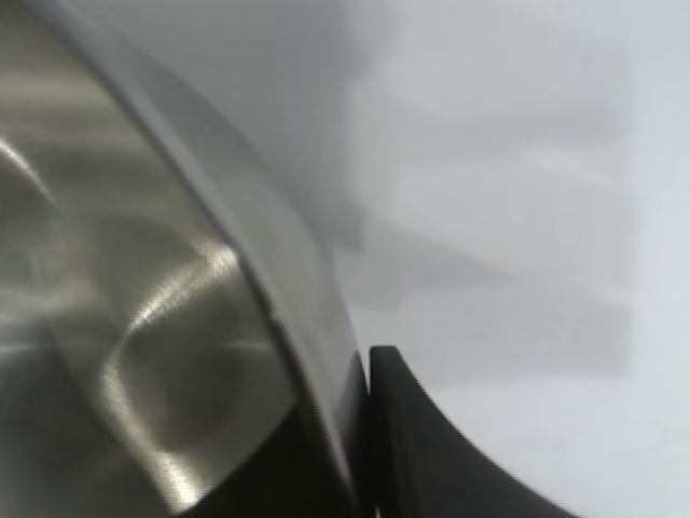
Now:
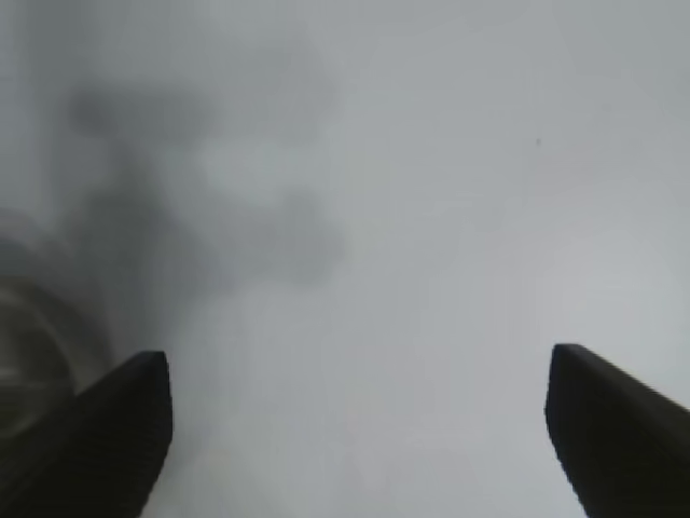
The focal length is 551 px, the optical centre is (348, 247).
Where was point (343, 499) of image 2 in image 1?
out of view
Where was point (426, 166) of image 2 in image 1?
out of view
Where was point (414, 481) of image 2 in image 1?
out of view
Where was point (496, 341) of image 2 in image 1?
out of view
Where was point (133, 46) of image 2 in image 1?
out of view
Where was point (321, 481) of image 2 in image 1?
out of view
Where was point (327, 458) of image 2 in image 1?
out of view
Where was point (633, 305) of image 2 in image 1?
out of view
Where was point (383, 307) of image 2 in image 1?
out of view
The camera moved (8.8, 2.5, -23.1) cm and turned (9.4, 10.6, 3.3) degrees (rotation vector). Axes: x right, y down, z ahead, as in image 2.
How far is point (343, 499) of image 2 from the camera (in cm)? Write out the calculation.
Same point in image 1: out of view, so can't triangulate
Estimated depth ≈ 38.9 cm
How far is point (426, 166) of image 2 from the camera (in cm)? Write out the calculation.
Same point in image 1: out of view, so can't triangulate
Estimated depth ≈ 38.6 cm
